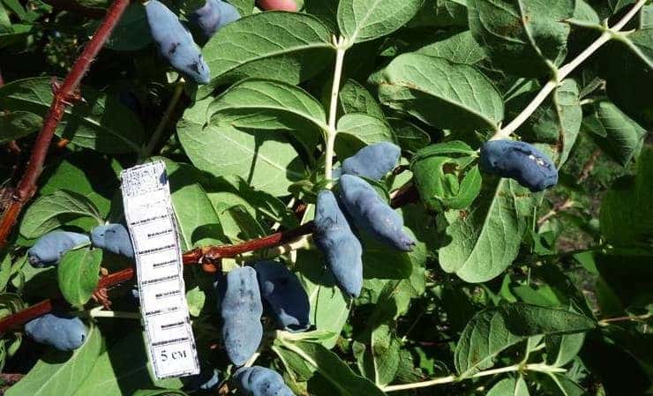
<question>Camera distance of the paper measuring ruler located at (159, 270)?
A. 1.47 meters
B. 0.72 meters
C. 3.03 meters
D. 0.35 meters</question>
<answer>D</answer>
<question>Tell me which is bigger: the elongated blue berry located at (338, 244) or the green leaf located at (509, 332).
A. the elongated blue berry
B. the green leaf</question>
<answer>B</answer>
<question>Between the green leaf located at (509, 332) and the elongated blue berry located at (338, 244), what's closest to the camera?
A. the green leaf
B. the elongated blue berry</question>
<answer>B</answer>
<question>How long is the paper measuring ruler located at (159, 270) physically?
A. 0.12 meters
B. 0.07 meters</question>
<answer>B</answer>
